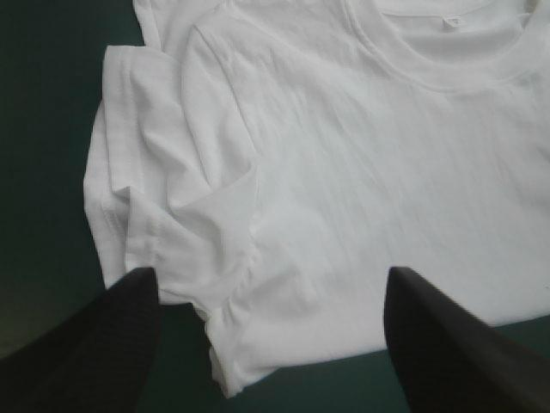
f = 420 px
fingertips to the neckline along approach axis: 22.7 cm
the neckline lateral offset from jaws: right by 12.7 cm
fingertip distance (the white T-shirt at pixel (323, 144)): 19.0 cm
end effector advance needed to reach the sleeve at pixel (174, 200): 14.6 cm
sideways move to the sleeve at pixel (174, 200): left by 6.1 cm
